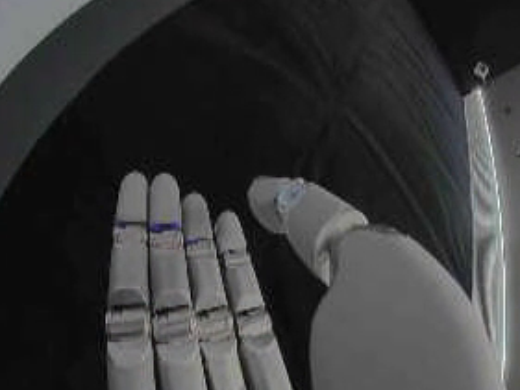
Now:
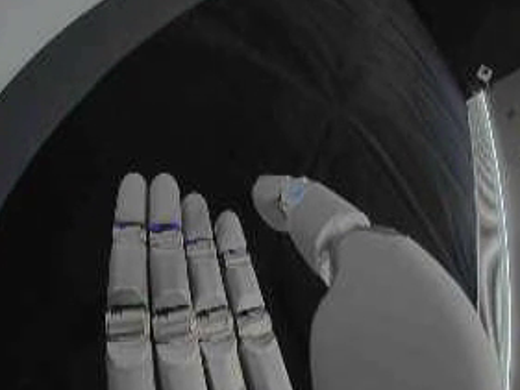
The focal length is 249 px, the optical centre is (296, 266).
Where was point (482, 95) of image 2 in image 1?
[478, 91]
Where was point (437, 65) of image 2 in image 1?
[435, 62]
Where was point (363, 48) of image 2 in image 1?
[361, 45]
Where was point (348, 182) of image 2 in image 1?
[346, 179]
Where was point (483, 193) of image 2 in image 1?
[480, 190]
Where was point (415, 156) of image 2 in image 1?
[412, 153]
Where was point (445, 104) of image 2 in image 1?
[442, 101]
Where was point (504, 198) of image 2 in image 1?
[500, 196]
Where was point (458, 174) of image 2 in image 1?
[454, 171]
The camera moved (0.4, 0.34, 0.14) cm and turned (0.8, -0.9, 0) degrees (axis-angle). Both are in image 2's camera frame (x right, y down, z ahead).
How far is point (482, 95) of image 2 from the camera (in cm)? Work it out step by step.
In image 1: (478, 91)
Lens distortion: too large to triangulate
Estimated depth ≈ 213.0 cm
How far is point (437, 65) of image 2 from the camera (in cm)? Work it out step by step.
In image 1: (435, 62)
Lens distortion: too large to triangulate
Estimated depth ≈ 186.5 cm
